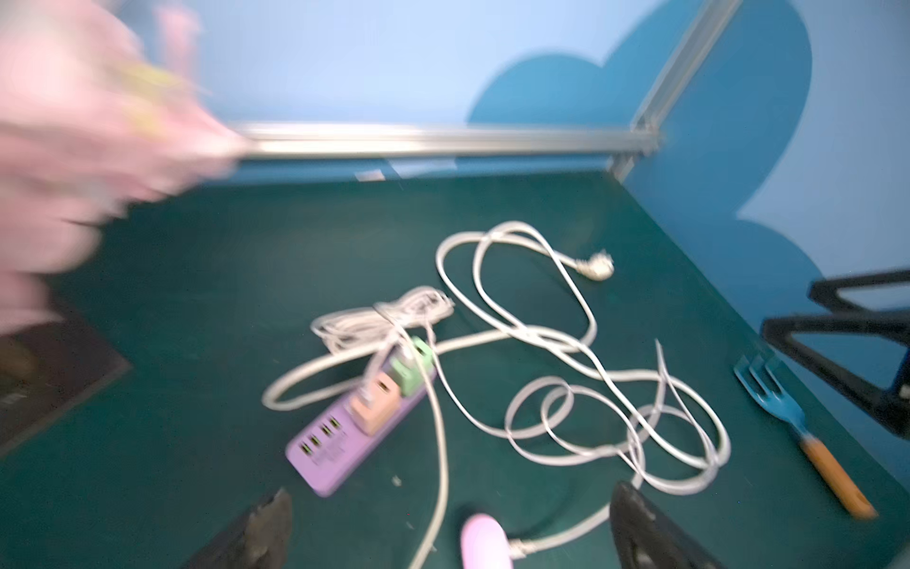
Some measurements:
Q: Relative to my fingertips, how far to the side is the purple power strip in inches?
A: left 3.8
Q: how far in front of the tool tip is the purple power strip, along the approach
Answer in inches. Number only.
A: 5.6
